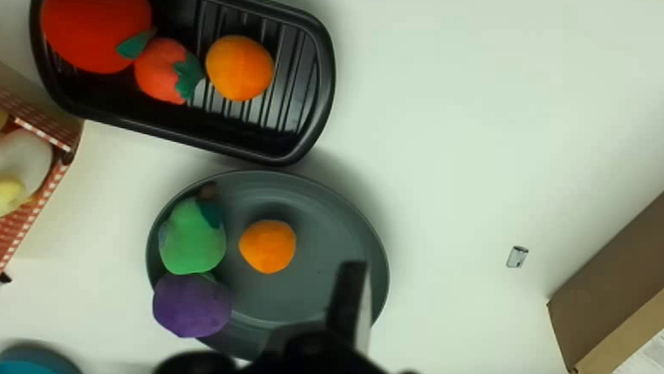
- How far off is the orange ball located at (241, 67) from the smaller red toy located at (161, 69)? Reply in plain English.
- It comes to 6.6 cm.
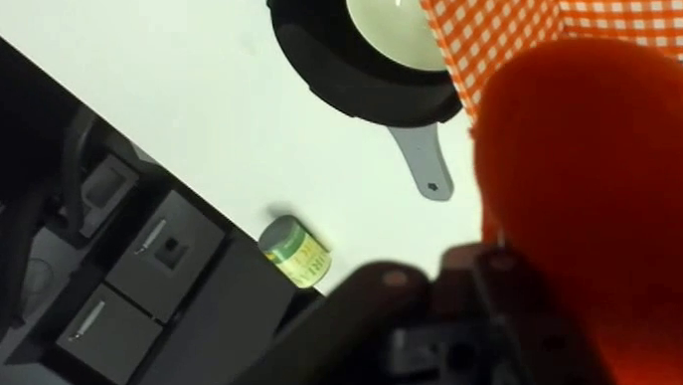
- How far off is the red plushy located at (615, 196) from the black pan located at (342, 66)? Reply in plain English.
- It comes to 31.3 cm.
